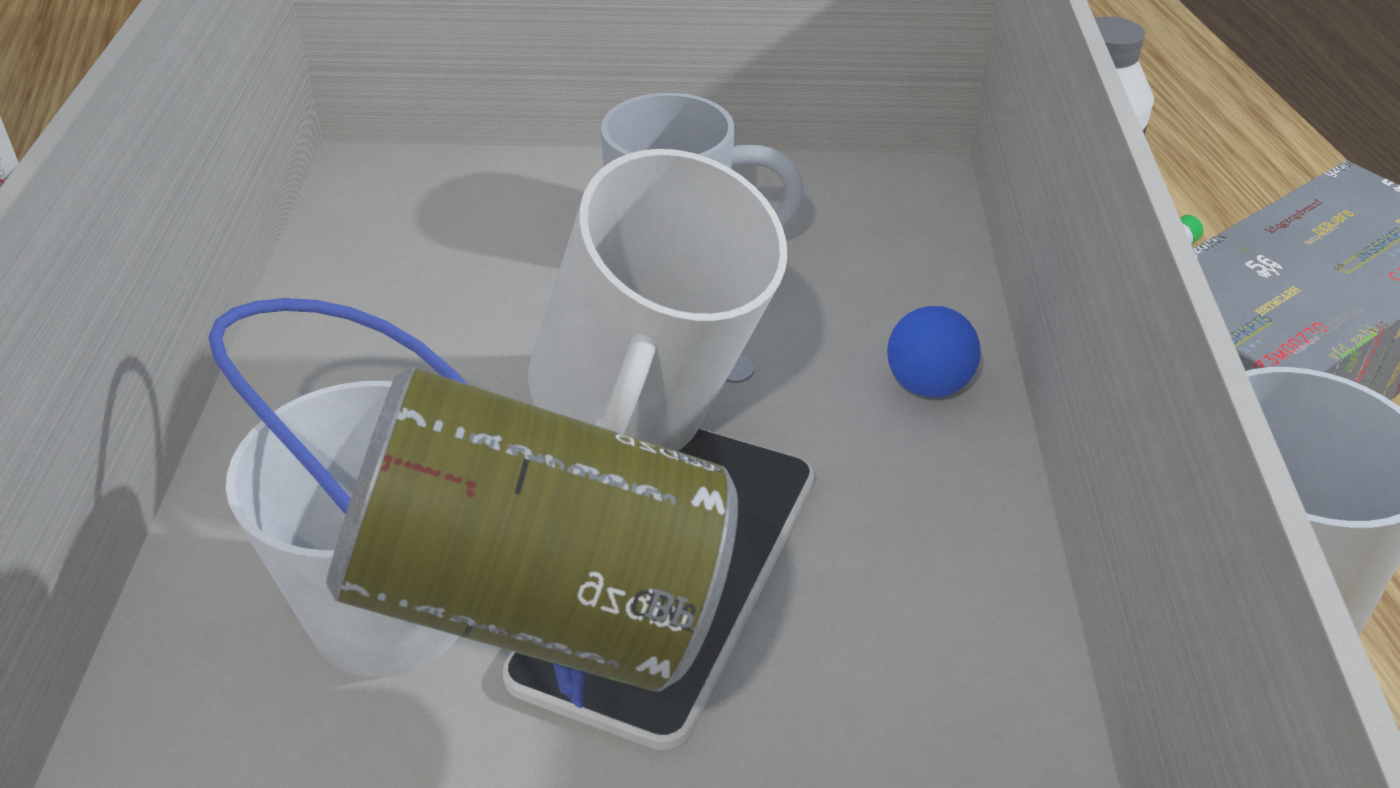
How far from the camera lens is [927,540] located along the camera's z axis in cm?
55.8

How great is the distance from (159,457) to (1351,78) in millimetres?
2739

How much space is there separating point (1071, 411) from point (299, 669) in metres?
0.325

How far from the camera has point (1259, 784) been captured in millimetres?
351

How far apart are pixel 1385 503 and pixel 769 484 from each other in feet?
0.798

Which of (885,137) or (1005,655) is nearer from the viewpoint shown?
(1005,655)

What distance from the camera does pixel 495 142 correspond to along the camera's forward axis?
78.8 cm

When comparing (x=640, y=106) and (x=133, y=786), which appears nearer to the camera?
(x=133, y=786)

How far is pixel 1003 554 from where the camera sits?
0.552 metres

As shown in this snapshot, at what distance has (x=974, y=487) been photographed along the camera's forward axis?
22.88 inches

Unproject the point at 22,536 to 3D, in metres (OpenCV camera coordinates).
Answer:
(-0.234, 0.049, 0.458)

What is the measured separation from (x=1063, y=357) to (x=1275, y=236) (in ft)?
0.440

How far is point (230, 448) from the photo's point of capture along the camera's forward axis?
1.958 feet

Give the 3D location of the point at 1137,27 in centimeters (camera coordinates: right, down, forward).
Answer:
(22.0, -18.5, 66.7)

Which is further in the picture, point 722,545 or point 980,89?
point 980,89

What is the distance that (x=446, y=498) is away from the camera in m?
0.371

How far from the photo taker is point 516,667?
0.499 metres
